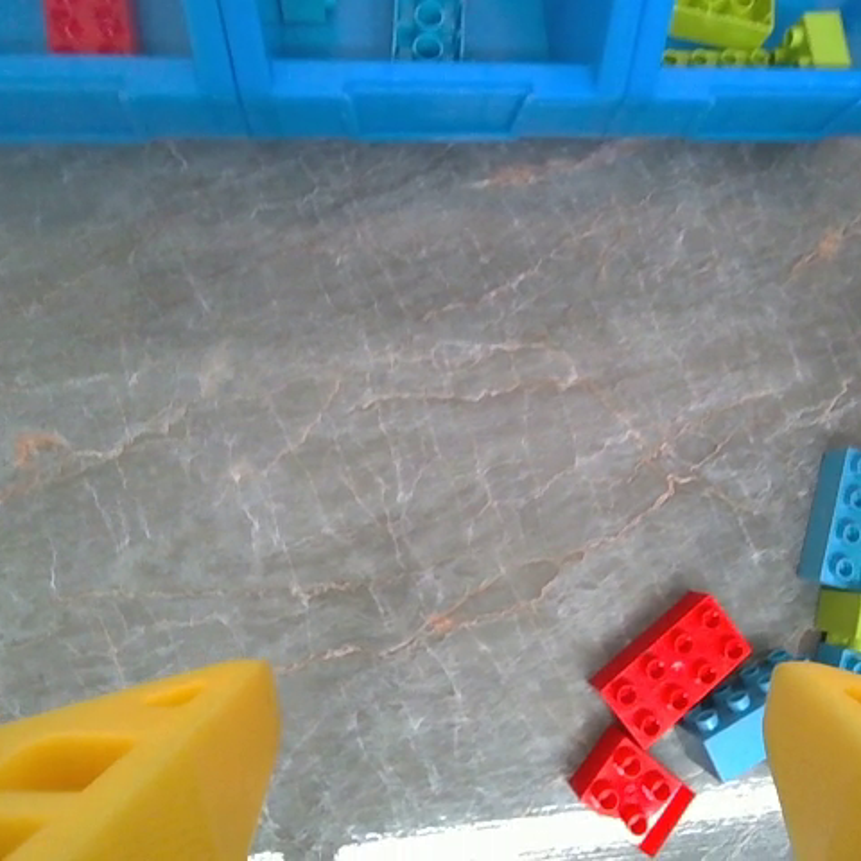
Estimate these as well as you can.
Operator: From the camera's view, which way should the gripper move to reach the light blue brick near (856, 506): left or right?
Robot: right
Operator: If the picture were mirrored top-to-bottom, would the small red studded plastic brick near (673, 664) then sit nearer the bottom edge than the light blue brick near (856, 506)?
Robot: no
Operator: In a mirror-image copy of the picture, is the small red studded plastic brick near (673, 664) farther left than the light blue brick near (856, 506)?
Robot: no
